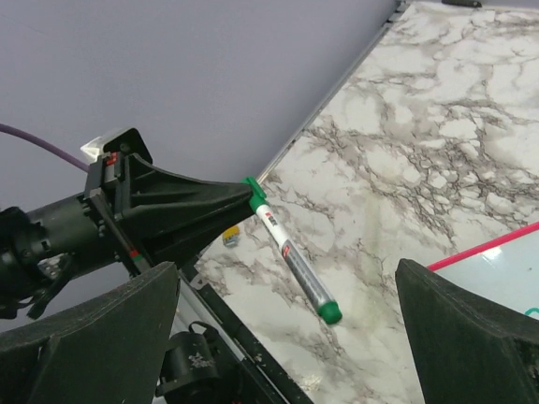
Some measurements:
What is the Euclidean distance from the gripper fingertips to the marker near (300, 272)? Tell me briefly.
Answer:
Looks like 2.4 in.
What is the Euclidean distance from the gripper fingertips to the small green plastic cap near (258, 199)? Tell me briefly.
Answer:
Looks like 4.2 in.
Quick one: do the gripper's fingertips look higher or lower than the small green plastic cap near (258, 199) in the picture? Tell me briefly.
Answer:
In the picture, the gripper's fingertips appear lower than the small green plastic cap near (258, 199).
